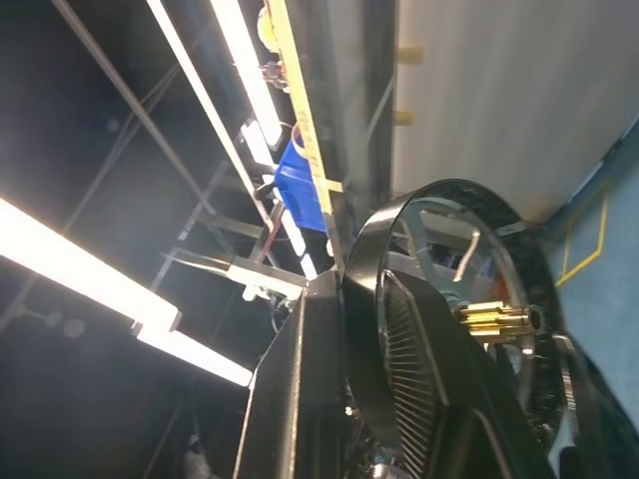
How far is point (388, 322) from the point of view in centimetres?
9.0

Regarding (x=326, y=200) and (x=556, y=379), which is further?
(x=326, y=200)

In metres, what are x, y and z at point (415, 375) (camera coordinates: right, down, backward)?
(0.019, 0.025, -0.073)

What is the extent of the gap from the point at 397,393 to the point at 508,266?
0.113 meters

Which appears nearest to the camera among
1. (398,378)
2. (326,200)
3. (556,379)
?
(398,378)

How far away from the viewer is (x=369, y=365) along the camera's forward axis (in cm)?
9.4

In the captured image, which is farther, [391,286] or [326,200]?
[326,200]

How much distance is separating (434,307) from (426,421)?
0.074ft

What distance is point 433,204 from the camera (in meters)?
0.151

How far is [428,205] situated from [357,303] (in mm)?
68

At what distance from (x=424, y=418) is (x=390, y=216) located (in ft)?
0.191

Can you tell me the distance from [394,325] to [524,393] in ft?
0.339

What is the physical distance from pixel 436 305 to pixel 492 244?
0.106 m

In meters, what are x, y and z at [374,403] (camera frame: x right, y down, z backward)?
(0.014, 0.038, -0.093)

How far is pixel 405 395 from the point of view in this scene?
77mm

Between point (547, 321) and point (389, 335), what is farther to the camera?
point (547, 321)

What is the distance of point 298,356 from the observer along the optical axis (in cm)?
6.7

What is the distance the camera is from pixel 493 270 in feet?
0.566

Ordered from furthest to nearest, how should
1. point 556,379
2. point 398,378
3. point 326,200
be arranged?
1. point 326,200
2. point 556,379
3. point 398,378

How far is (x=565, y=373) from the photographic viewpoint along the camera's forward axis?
0.475ft

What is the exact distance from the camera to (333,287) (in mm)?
84

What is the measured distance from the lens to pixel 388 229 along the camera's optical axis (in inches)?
4.17

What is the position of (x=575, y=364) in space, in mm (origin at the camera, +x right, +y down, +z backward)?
(95, 45, -142)
